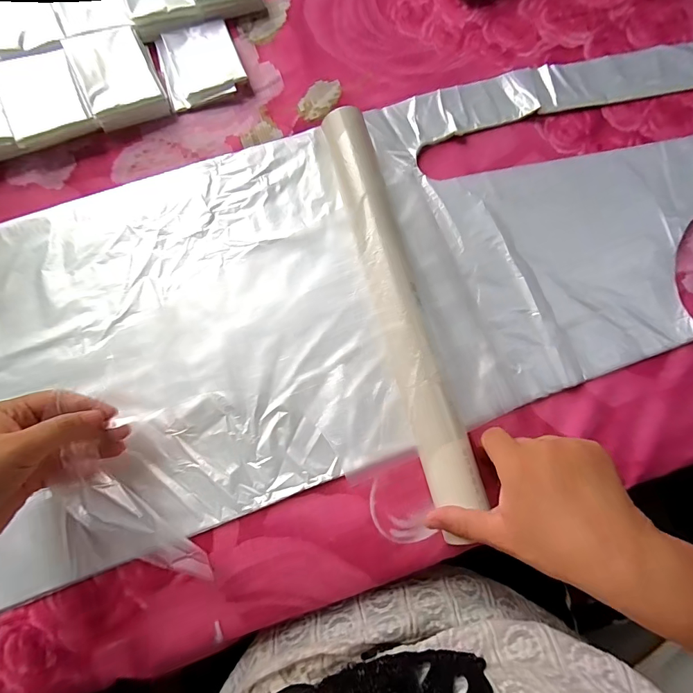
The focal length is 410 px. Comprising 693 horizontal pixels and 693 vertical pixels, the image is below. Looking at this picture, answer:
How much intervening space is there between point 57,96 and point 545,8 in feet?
1.579

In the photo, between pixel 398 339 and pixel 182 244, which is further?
pixel 182 244

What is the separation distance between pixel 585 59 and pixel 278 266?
374 mm

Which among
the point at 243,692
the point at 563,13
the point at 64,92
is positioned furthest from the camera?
the point at 563,13

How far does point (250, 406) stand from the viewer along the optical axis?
0.333 metres

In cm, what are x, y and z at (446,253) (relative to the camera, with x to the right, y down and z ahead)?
(8.7, -8.1, 35.5)

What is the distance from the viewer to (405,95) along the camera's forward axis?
1.298 feet

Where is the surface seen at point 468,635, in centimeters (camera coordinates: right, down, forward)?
(8.3, 19.6, 27.6)

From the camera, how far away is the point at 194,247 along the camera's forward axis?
360mm

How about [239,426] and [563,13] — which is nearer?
[239,426]

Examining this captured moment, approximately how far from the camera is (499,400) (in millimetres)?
320

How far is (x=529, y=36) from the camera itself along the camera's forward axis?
1.363 ft

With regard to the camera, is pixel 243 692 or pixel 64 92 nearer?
pixel 243 692

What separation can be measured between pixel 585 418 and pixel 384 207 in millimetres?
240

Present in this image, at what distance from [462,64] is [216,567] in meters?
0.508

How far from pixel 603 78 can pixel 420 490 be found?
1.402 ft

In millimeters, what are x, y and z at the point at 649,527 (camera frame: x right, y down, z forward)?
(173, 104, 233)

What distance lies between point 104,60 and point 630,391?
544mm

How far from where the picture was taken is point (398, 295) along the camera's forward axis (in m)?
0.319

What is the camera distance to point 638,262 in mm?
360

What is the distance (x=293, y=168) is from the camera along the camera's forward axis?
376 millimetres

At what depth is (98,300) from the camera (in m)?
0.346

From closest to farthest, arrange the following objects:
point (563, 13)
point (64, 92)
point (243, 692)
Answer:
point (243, 692), point (64, 92), point (563, 13)
